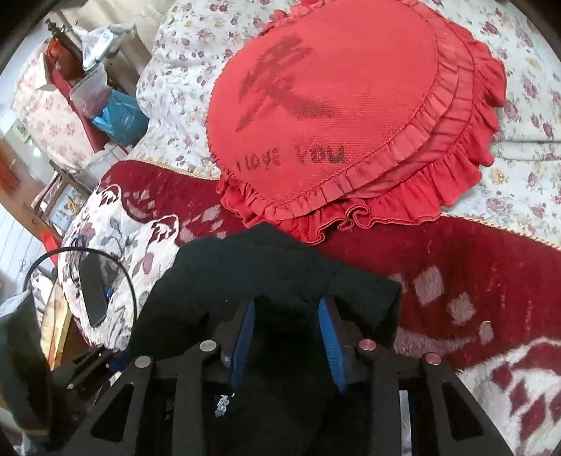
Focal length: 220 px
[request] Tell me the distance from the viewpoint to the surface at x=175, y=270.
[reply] 16.7 centimeters.
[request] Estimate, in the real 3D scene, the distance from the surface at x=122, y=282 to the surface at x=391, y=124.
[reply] 44.0 centimeters.
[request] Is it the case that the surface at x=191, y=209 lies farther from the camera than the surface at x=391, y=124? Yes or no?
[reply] Yes.
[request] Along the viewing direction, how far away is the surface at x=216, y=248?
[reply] 16.6 centimeters.
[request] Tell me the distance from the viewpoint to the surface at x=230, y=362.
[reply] 6.8 centimeters.
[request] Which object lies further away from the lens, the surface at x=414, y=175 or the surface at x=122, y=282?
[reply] The surface at x=122, y=282.
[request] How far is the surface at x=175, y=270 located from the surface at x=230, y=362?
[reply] 12.2 centimeters.
